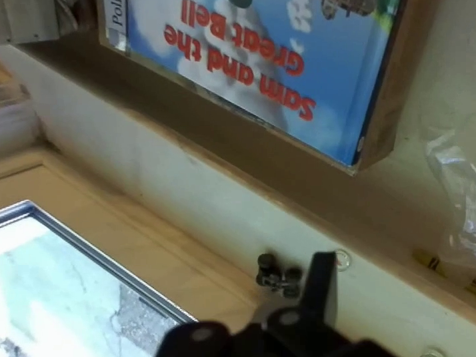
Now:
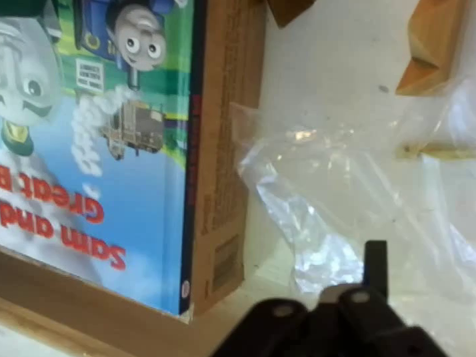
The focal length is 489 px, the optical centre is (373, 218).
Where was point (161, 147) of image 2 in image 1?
[371, 10]
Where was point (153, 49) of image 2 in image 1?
out of view
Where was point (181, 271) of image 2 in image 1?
[362, 127]
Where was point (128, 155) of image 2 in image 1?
[338, 16]
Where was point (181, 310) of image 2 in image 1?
[353, 162]
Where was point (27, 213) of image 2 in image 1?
[233, 60]
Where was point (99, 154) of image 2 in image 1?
[311, 12]
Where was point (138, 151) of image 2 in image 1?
[349, 13]
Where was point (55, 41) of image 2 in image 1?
out of view
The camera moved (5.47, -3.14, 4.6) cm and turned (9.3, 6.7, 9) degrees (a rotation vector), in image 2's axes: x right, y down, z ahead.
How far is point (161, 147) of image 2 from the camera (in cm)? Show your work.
Same point in image 1: (371, 10)
Lens distortion: small
Without the rotation = (371, 10) rotated by (-9.3, -6.7, -9) degrees = (290, 104)
Shift in x = 290 - 161 = 129 px
Pixels from centre = 290 - 373 = -83 px
Depth = (focal length · move right - pixels from centre · move ahead) / shift = (489 · 5.47 - (-83) · 4.6) / 129 = (2674.83 - (-381.8)) / 129 = 3056.63 / 129 = 23.7 cm
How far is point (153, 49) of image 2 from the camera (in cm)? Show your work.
Same point in image 1: out of view, so can't triangulate
Estimated depth ≈ 21.9 cm
